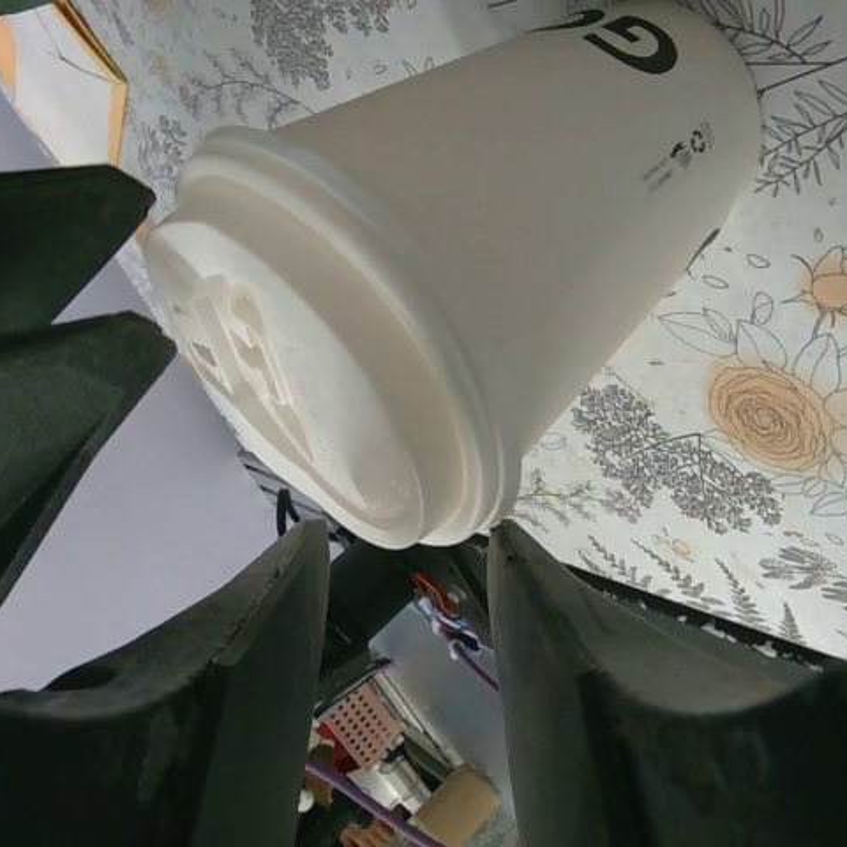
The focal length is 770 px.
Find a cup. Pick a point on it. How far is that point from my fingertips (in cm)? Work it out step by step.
Where the fingertips would meet: pixel (407, 526), depth ≈ 14.9 cm
Cup: pixel (417, 251), depth ≈ 11.3 cm
Forward = object depth - fingertip depth = 11.3 - 14.9 = -3.6 cm
Right of the fingertips ≈ 0.2 cm
Down from the fingertips ≈ -4.5 cm
Distance = sqrt(forward^2 + right^2 + down^2) = sqrt((-3.6)^2 + 0.2^2 + (-4.5)^2) = 5.8 cm
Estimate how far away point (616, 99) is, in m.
0.146
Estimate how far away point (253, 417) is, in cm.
16.0
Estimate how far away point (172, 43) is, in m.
0.363
